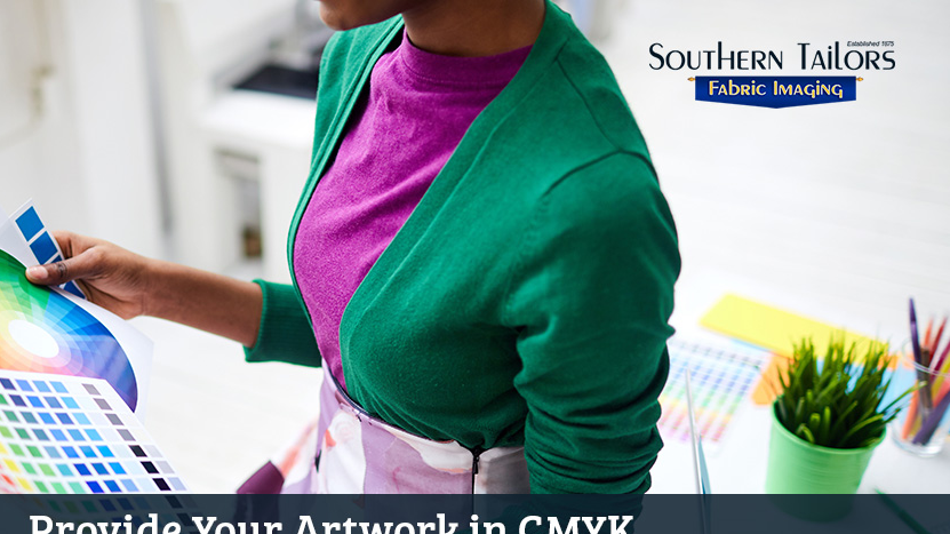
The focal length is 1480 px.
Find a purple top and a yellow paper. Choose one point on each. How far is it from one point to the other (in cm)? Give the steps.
Purple top: at (388, 170), depth ≈ 129.3 cm
Yellow paper: at (773, 325), depth ≈ 186.0 cm
Gap in the image plane ≈ 52.7 cm
Depth gap = 186.0 − 129.3 = 56.7 cm
Straight-line distance = √(gap in the image plane² + depth gap²) = √(52.7² + 56.7²) = 77.4 cm
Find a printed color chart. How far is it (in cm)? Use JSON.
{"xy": [28, 425], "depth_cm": 128.1}
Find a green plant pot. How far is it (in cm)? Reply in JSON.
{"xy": [813, 471], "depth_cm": 150.2}
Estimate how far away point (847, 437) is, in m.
1.500
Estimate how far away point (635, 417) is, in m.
1.187
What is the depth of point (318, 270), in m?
1.336
